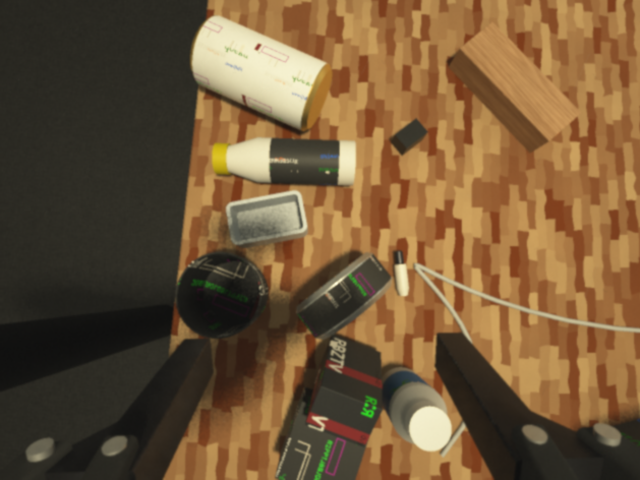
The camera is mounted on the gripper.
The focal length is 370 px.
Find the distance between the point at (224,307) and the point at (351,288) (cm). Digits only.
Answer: 14.3
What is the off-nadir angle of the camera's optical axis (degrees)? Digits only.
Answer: 7
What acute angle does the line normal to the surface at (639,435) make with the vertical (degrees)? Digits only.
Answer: 90
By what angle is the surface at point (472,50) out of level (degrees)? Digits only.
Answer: 0
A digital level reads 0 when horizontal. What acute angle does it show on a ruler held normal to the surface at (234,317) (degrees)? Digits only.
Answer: 90
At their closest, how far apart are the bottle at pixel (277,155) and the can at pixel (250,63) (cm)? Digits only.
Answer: 0.9
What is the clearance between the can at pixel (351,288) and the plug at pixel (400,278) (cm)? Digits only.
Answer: 2.1
